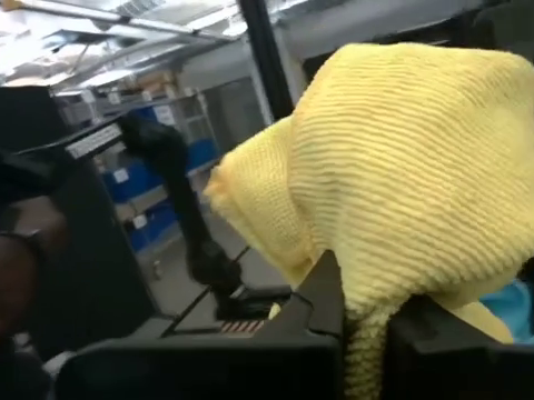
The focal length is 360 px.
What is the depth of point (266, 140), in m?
0.140
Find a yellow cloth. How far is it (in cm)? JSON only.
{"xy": [404, 177], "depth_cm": 8.5}
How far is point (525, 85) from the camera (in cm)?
10.2
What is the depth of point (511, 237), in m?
0.082
